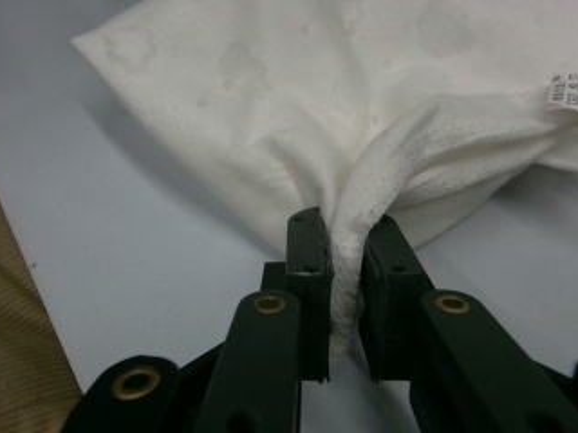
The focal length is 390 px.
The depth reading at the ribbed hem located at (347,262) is 8.7 centimetres.
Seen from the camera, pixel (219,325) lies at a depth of 10.7 centimetres.
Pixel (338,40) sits 11.7 centimetres from the camera.
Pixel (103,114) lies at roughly 15.0 centimetres from the camera.
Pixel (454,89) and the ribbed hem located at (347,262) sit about 6.1 centimetres from each other.
